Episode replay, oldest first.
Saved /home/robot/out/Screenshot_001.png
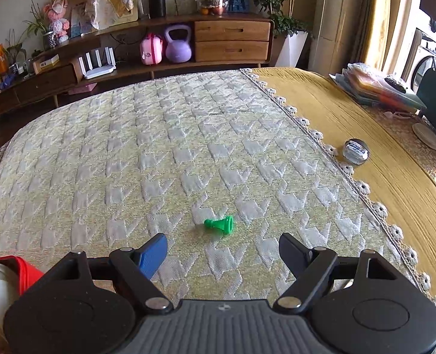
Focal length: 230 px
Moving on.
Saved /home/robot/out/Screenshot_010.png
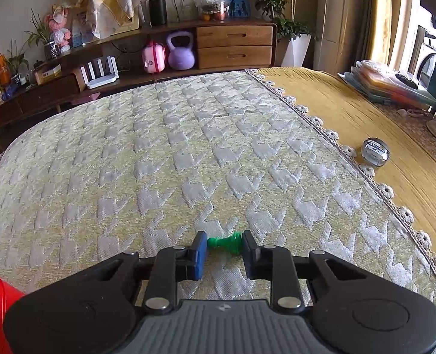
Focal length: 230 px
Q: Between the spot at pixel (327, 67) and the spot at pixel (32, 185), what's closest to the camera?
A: the spot at pixel (32, 185)
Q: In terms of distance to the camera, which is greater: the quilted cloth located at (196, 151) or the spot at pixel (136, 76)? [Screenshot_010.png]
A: the spot at pixel (136, 76)
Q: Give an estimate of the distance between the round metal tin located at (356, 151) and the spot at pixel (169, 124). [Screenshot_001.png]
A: approximately 26.0cm
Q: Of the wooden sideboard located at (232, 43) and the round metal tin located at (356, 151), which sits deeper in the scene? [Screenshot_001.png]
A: the wooden sideboard
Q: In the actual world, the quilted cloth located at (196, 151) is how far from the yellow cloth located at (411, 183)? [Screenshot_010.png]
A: approximately 26.7cm
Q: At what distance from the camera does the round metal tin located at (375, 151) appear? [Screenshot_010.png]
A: approximately 21.8cm
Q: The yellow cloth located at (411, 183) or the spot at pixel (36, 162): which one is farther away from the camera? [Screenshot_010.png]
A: the spot at pixel (36, 162)
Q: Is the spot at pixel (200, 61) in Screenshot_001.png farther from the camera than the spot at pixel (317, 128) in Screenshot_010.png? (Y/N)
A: Y
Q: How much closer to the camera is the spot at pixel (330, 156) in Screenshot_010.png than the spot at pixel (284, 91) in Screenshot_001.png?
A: 15.5cm
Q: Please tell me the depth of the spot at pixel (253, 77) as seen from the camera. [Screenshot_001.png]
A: approximately 42.1cm
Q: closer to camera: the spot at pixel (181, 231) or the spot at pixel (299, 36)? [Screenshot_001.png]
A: the spot at pixel (181, 231)
